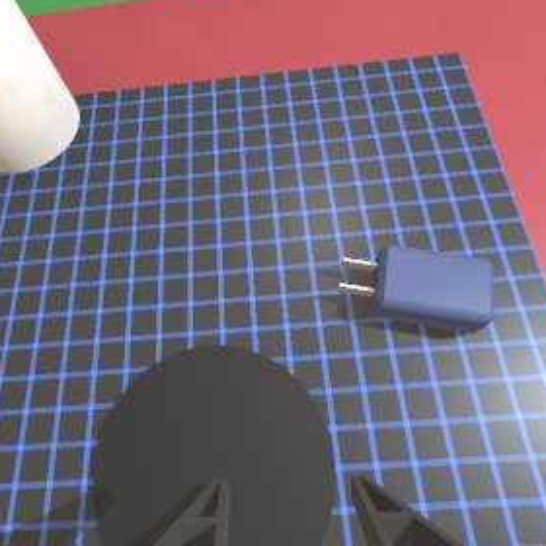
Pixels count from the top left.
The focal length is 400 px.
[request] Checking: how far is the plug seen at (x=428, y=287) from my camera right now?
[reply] 6.8 in
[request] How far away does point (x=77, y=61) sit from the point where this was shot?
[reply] 10.2 in
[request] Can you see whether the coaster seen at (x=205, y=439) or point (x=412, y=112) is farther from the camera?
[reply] Point (x=412, y=112)
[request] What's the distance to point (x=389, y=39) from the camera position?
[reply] 10.3 in
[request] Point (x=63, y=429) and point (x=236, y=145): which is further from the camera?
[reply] Point (x=236, y=145)
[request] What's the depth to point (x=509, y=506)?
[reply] 6.2 in
